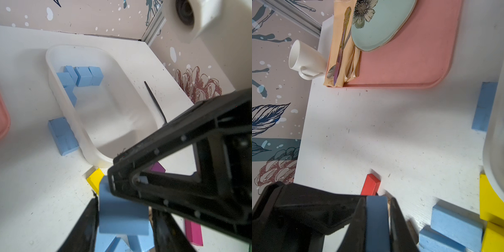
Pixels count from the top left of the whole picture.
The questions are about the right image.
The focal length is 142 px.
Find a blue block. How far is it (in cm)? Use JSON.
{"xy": [377, 226], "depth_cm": 7.4}
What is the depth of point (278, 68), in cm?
54.6
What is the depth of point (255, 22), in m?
0.480
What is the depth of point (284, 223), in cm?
11.2
